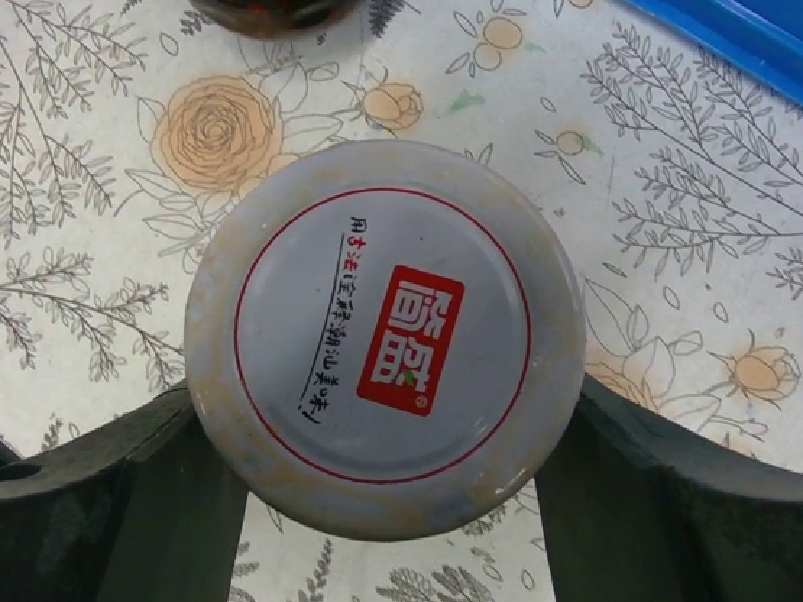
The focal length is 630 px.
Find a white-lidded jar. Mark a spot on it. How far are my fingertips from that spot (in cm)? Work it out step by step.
Where the fingertips would meet: at (391, 359), depth ≈ 14.9 cm
White-lidded jar: at (387, 314), depth ≈ 9.3 cm
Ahead = object depth − fingertip depth = 9.3 − 14.9 = -5.6 cm
Right of the fingertips ≈ 0.0 cm
Down from the fingertips ≈ -1.3 cm
Straight-line distance = √(ahead² + right² + down²) = √((-5.6)² + 0.0² + (-1.3)²) = 5.7 cm
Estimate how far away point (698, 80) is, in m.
0.202
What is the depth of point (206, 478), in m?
0.106
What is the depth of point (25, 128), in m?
0.201
